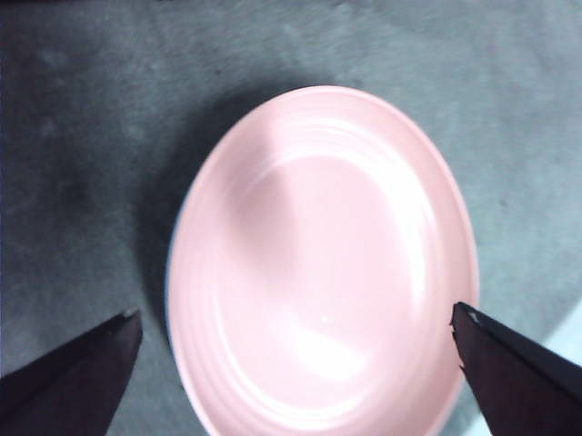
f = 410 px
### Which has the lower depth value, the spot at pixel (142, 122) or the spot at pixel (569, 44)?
Looks like the spot at pixel (142, 122).

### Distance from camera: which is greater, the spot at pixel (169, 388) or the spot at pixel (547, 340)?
The spot at pixel (547, 340), I'd say.

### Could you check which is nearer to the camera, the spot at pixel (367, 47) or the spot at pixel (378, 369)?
Closer: the spot at pixel (378, 369)

